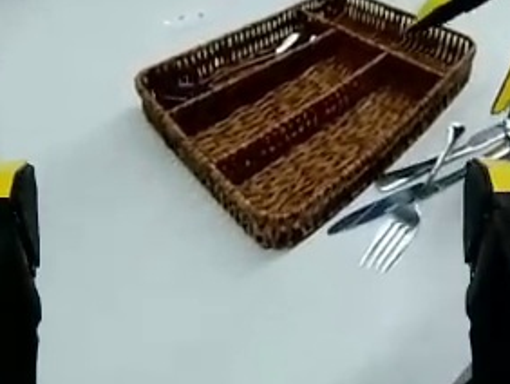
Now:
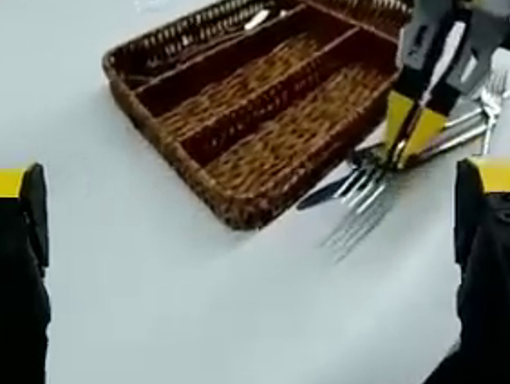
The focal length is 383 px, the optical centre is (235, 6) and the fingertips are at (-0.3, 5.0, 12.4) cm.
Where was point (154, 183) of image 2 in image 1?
[187, 202]
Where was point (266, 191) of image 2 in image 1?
[299, 211]
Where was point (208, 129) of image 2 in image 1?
[242, 151]
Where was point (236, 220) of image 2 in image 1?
[268, 239]
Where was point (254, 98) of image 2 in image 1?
[286, 122]
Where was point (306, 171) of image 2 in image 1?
[337, 193]
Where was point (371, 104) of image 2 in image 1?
[400, 128]
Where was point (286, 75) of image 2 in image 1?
[317, 99]
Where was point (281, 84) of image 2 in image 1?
[312, 107]
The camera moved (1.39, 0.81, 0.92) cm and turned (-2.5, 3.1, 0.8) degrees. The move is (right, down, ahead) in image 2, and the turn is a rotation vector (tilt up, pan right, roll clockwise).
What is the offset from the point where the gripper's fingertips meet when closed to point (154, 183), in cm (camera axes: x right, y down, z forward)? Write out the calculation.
In image 1: (187, 202)
Lens distortion: too large to triangulate
Depth ~ 30.8 cm
Right of the camera ~ -7.2 cm
Down from the camera ~ 15.7 cm
Offset = (right, down, depth) - fingertips = (-7.2, 15.7, 30.8) - (-0.3, 5.0, 12.4) = (-6.9, 10.7, 18.4) cm
Between the fingers? no
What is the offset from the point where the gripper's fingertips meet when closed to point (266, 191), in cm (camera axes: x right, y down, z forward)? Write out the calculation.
In image 1: (299, 211)
Lens distortion: too large to triangulate
Depth ~ 25.3 cm
Right of the camera ~ 2.3 cm
Down from the camera ~ 13.3 cm
Offset = (right, down, depth) - fingertips = (2.3, 13.3, 25.3) - (-0.3, 5.0, 12.4) = (2.6, 8.3, 12.9) cm
Between the fingers? no
